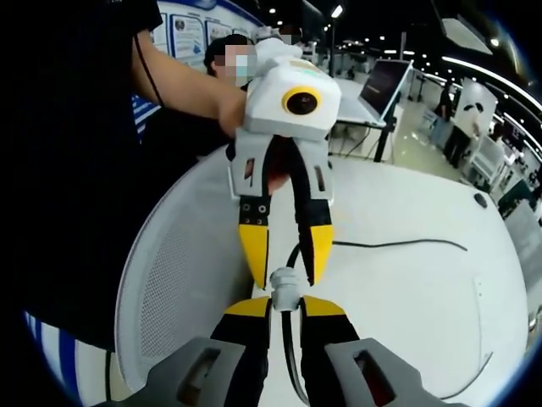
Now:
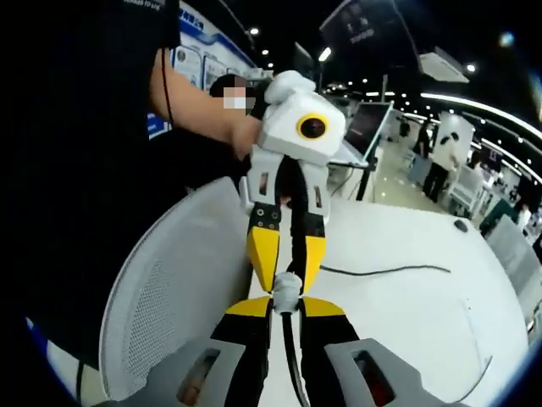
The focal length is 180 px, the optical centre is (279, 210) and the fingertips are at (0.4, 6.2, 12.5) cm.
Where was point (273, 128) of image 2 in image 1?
[255, 108]
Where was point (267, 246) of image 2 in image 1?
[255, 244]
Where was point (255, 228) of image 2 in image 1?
[241, 225]
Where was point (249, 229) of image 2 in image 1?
[238, 222]
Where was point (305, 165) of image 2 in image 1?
[301, 143]
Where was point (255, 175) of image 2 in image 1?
[240, 163]
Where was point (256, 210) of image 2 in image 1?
[242, 205]
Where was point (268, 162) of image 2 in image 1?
[255, 145]
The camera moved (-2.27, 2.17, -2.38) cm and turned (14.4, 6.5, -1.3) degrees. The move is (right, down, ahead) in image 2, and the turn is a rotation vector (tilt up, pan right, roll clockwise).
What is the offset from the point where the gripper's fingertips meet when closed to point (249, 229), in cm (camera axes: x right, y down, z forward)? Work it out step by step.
Match in image 1: (238, 222)
Lens distortion: small
With the camera's turn undone = (238, 222) rotated by (-14.4, -6.5, 1.3) degrees = (212, 269)
Disparity in y = 269 - 229 = 40 px
Pixels from centre = 269 - 210 = 59 px
Depth = (focal length * move down - pixels from centre * move ahead) / disparity = (180 * 2.17 - 59 * (-2.38)) / 40 = (390.6 - (-140.42)) / 40 = 531.02 / 40 = 13.3 cm
Right of the camera = (x - centre x) * depth / focal length = (249 - 279) * 13.3 / 180 = -2.2 cm
Down from the camera = (y - centre y) * depth / focal length = (229 - 210) * 13.3 / 180 = 1.4 cm
Offset = (right, down, depth) - fingertips = (-2.2, 1.4, 13.3) - (0.4, 6.2, 12.5) = (-2.6, -4.8, 0.8) cm
Between the fingers? no
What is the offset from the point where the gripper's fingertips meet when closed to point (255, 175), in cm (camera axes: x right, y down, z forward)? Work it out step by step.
Match in image 1: (240, 163)
Lens distortion: small
With the camera's turn undone = (240, 163) rotated by (-14.4, -6.5, 1.3) degrees = (220, 208)
Disparity in x = 220 - 255 = -35 px
Pixels from centre = 220 - 279 = -59 px
Depth = (focal length * move right - pixels from centre * move ahead) / disparity = (180 * (-2.27) - (-59) * (-2.38)) / (-35) = (-408.6 - 140.42) / (-35) = -549.02 / (-35) = 15.7 cm
Right of the camera = (x - centre x) * depth / focal length = (255 - 279) * 15.7 / 180 = -2.1 cm
Down from the camera = (y - centre y) * depth / focal length = (175 - 210) * 15.7 / 180 = -3.1 cm
Offset = (right, down, depth) - fingertips = (-2.1, -3.1, 15.7) - (0.4, 6.2, 12.5) = (-2.5, -9.3, 3.2) cm
Between the fingers? no
